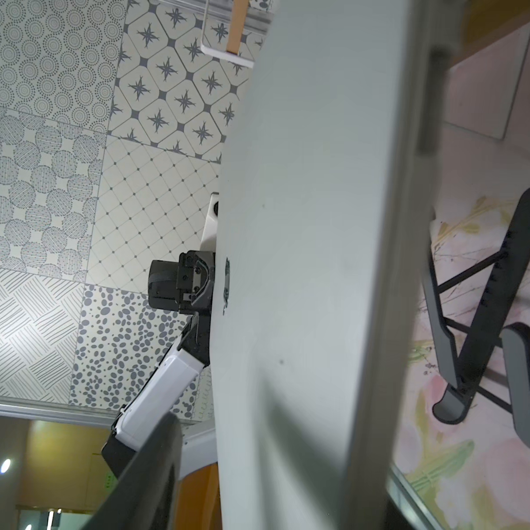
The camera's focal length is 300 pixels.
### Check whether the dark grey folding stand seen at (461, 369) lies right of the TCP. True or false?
true

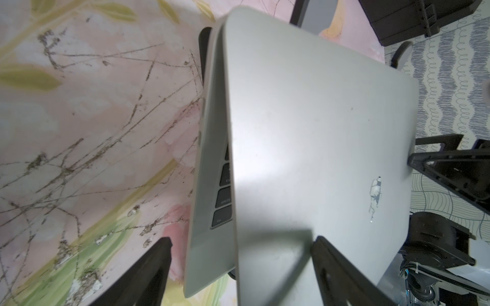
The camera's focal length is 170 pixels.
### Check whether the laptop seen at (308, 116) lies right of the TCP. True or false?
true

